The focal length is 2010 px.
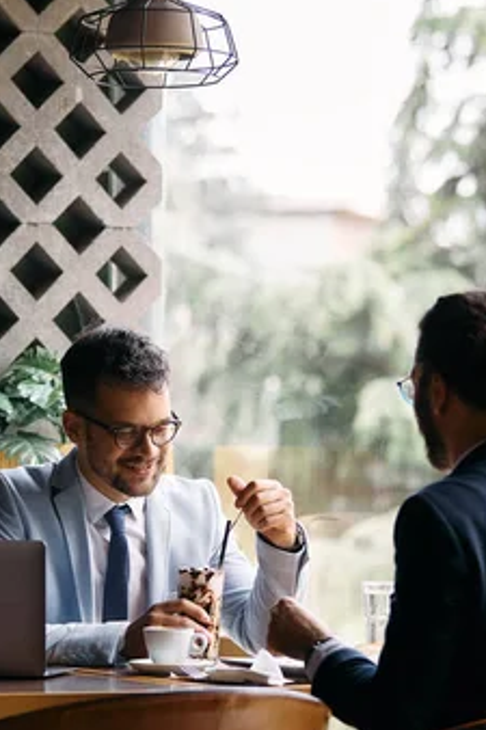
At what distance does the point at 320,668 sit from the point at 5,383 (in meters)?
2.47

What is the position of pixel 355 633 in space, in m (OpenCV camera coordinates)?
(0.25, 0.61, 4.56)

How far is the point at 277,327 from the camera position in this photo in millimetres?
4895

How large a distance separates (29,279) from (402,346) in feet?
3.70

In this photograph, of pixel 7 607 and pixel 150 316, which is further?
pixel 150 316

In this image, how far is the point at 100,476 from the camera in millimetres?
3271

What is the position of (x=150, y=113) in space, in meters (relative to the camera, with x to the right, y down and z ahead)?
(-0.24, -0.65, 5.19)

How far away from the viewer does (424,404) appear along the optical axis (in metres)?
2.57

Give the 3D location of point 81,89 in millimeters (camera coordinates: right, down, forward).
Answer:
(-414, -703, 5115)

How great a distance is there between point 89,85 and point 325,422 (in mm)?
1100

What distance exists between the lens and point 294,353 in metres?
4.84

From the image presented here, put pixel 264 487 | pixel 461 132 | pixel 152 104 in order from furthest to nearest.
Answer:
pixel 152 104
pixel 461 132
pixel 264 487

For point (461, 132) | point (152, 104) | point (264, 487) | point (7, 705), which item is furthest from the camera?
point (152, 104)

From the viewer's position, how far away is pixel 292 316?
4860mm

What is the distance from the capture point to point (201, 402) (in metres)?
5.04

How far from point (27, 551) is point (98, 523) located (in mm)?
589

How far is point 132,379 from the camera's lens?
3206 millimetres

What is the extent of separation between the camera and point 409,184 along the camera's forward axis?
14.9 feet

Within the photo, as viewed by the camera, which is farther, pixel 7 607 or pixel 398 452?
pixel 398 452

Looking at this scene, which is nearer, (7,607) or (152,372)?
(7,607)

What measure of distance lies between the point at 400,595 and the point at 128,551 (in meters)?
1.01

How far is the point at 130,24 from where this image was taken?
339cm

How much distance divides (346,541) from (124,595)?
143cm
